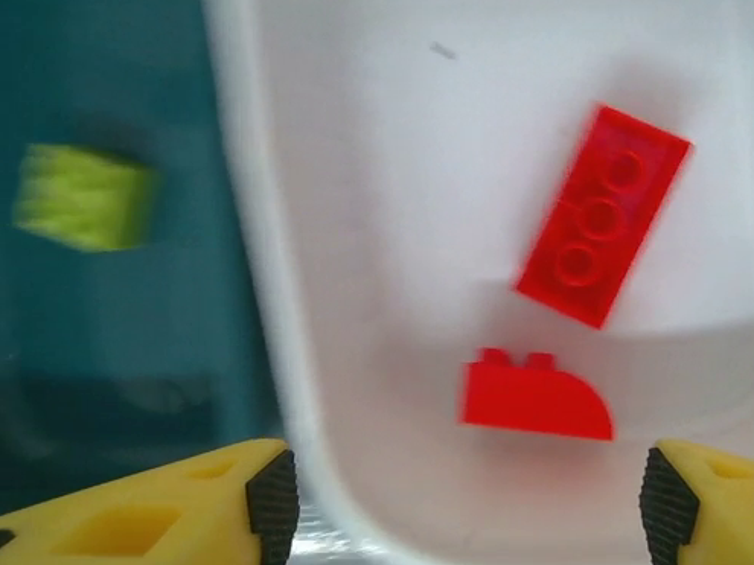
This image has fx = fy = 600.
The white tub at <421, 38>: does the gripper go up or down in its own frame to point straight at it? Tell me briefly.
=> Go up.
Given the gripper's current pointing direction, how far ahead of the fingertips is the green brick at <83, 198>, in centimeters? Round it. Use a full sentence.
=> The approach depth from the fingertips to the green brick at <83, 198> is about 13 cm.
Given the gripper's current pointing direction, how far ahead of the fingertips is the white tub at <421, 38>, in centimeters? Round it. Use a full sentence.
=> The approach depth from the fingertips to the white tub at <421, 38> is about 15 cm.
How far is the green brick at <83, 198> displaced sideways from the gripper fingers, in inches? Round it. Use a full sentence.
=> The left/right gap between the gripper fingers and the green brick at <83, 198> measures 6 in left.
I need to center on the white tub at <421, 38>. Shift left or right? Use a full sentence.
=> Aligning the TCP with the white tub at <421, 38> requires a shift to the left.
